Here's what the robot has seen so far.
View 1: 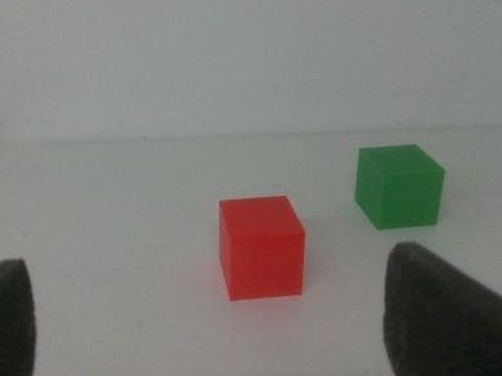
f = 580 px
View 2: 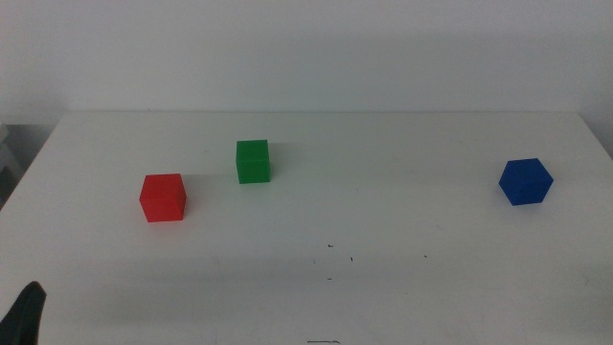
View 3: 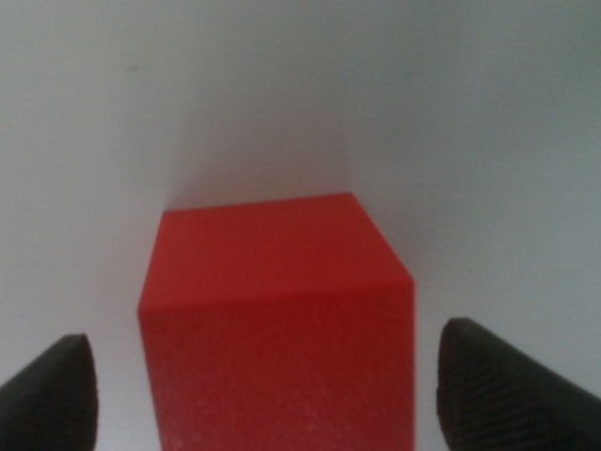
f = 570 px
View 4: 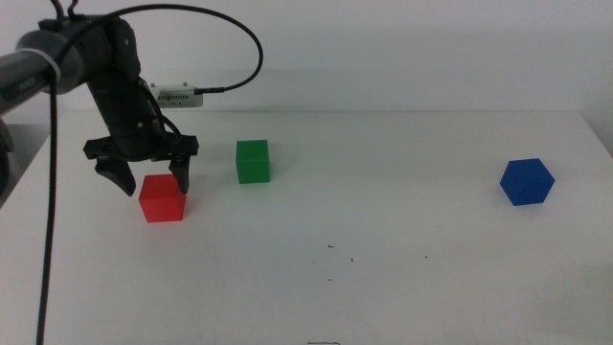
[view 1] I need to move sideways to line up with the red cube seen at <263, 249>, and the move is 4 centimeters right.
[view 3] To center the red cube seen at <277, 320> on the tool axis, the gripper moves 0 centimeters left and 2 centimeters up.
